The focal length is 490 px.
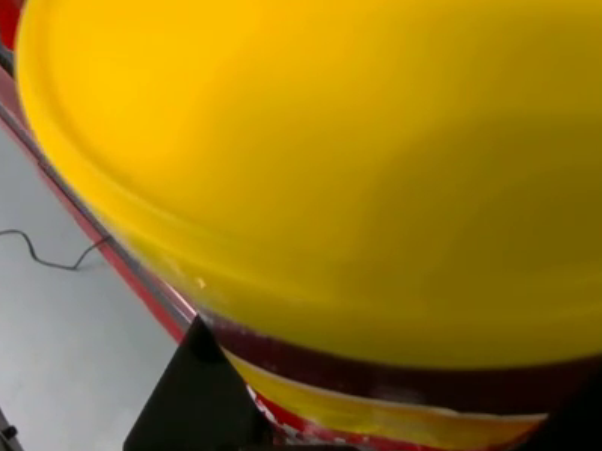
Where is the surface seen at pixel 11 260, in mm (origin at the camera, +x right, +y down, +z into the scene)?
(-829, 101, 1473)

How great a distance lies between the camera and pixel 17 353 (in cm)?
132.8

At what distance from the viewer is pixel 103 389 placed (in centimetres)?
123.6

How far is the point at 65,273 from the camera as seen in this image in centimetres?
142.0

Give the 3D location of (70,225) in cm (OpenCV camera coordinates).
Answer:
(-66.8, 0.1, 148.6)

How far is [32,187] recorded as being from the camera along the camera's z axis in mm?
1573

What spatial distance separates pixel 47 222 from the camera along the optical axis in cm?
150.4

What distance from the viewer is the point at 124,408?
120.4 cm

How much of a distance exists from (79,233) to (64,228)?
0.06m

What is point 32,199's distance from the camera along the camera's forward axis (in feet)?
5.09

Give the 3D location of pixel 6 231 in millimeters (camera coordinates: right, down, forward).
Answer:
(-862, 19, 1510)

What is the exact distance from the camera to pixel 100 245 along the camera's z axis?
1.39 m

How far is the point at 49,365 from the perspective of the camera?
129.5cm
